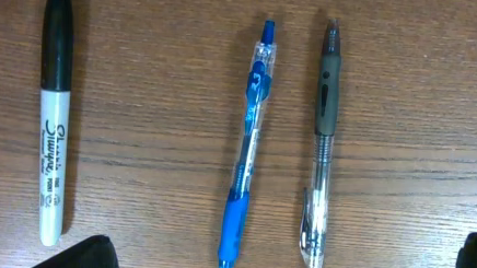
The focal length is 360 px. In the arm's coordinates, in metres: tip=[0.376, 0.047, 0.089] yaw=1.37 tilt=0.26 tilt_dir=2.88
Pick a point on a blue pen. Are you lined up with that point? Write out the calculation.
Blue pen: at (265, 46)
Where the gripper would land: (287, 155)
Gap right in the image ~ -0.011 m
Gap up in the image ~ 0.057 m
Image right, in the arm's axes = (cos(yaw), sin(yaw)) = (cos(1.37), sin(1.37)) = (0.199, 0.980)
Image up, in the arm's axes = (-sin(yaw), cos(yaw)) = (-0.980, 0.199)
Move = gap right * image right + gap up * image up = -0.011 * (0.199, 0.980) + 0.057 * (-0.980, 0.199) = (-0.058, 0.001) m
Goal = tip + move = (0.376, 0.047) + (-0.058, 0.001) = (0.318, 0.048) m
Distance to move = sqrt((-0.058)**2 + 0.001**2) = 0.058 m
Lined up (within 0.02 m)? 0.058 >= 0.02, so no
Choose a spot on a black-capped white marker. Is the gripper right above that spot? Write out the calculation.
Black-capped white marker: at (56, 51)
Where the gripper would land: (287, 155)
Gap right in the image ~ -0.109 m
Gap up in the image ~ 0.053 m
Image right, in the arm's axes = (cos(yaw), sin(yaw)) = (cos(1.37), sin(1.37)) = (0.199, 0.980)
Image up, in the arm's axes = (-sin(yaw), cos(yaw)) = (-0.980, 0.199)
Move = gap right * image right + gap up * image up = -0.109 * (0.199, 0.980) + 0.053 * (-0.980, 0.199) = (-0.074, -0.096) m
Goal = tip + move = (0.376, 0.047) + (-0.074, -0.096) = (0.302, -0.049) m
Distance to move = sqrt((-0.074)**2 + (-0.096)**2) = 0.121 m
Lined up (within 0.02 m)? 0.121 >= 0.02, so no
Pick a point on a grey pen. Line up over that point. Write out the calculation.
Grey pen: at (316, 194)
Where the gripper would land: (287, 155)
Gap right in the image ~ 0.016 m
Gap up in the image ~ -0.019 m
Image right, in the arm's axes = (cos(yaw), sin(yaw)) = (cos(1.37), sin(1.37)) = (0.199, 0.980)
Image up, in the arm's axes = (-sin(yaw), cos(yaw)) = (-0.980, 0.199)
Move = gap right * image right + gap up * image up = 0.016 * (0.199, 0.980) + (-0.019) * (-0.980, 0.199) = (0.022, 0.012) m
Goal = tip + move = (0.376, 0.047) + (0.022, 0.012) = (0.398, 0.059) m
Distance to move = sqrt(0.022**2 + 0.012**2) = 0.025 m
Lined up before moving (within 0.02 m)? 0.025 >= 0.02, so no
